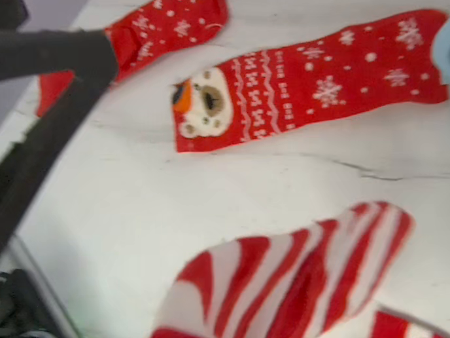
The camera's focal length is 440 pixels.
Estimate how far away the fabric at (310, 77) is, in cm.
35.8
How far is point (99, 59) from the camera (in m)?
0.136
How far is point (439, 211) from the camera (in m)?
0.313
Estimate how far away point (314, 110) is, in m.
0.360
